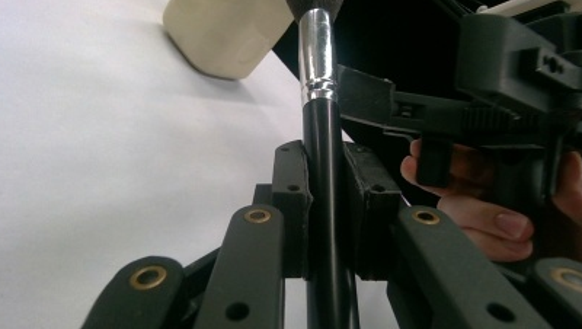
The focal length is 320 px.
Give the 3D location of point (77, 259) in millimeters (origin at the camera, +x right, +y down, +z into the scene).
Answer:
(-80, 36, 117)

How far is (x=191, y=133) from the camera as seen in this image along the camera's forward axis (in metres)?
0.221

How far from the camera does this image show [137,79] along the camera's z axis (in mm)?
218

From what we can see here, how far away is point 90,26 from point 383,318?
298 mm

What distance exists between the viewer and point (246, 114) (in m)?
0.300

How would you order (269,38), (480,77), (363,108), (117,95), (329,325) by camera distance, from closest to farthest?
(329,325) → (480,77) → (363,108) → (117,95) → (269,38)

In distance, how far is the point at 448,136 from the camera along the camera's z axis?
7.18 inches

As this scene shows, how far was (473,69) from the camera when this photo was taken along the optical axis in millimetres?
98

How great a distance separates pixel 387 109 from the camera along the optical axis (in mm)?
172

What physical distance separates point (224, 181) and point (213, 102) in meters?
0.091

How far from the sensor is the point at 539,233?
0.172 meters

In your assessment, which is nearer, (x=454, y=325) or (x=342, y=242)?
(x=454, y=325)

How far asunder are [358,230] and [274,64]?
0.434 m

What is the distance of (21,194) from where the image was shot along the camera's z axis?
0.119 meters

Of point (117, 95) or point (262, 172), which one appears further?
point (262, 172)

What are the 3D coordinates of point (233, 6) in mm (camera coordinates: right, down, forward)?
(-46, -127, 253)

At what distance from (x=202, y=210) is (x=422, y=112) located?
0.135 m

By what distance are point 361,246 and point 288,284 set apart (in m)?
0.125

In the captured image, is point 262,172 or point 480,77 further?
point 262,172

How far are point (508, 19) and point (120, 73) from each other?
214mm

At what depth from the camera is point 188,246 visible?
0.511 feet

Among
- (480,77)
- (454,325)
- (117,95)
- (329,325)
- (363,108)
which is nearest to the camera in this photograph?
(454,325)

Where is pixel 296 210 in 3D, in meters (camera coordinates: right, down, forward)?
(0.001, 0.011, 0.075)
